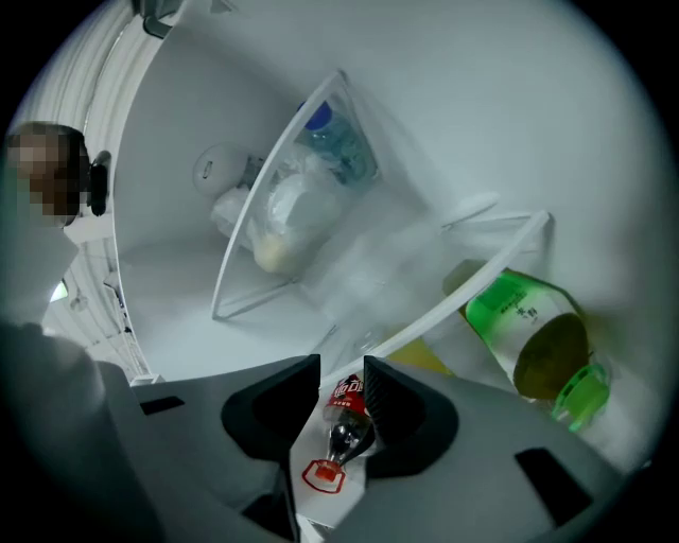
point (345,392) ↔ point (205,226) distance (centimetres)	46
point (327,320) distance from lens (centimetres)	47
closer to camera (point (416,287) vs point (285,243))	point (285,243)
measured depth of point (291,267) (centimetres)	40
d(point (285,243), point (327,320)) (centimetres)	27
measured distance point (291,267) to point (416,287) (centimetres)	31
point (205,226) camera range (centimetres)	30
more remote of point (382,370) and point (345,392)	point (345,392)
